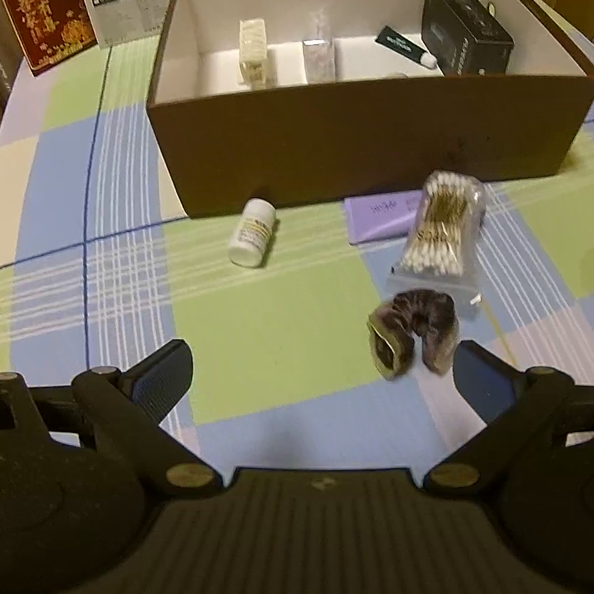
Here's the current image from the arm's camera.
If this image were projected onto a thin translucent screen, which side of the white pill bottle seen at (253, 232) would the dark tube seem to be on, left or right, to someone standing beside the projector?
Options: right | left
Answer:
right
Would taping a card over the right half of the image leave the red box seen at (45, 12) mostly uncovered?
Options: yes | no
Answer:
yes
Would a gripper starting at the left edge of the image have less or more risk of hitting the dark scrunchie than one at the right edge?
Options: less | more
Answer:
less
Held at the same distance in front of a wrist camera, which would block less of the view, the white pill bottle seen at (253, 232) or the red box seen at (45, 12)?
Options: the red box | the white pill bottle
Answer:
the white pill bottle
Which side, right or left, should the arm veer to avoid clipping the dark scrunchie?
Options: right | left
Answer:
left
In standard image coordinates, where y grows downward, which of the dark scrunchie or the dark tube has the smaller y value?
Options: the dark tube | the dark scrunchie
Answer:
the dark tube
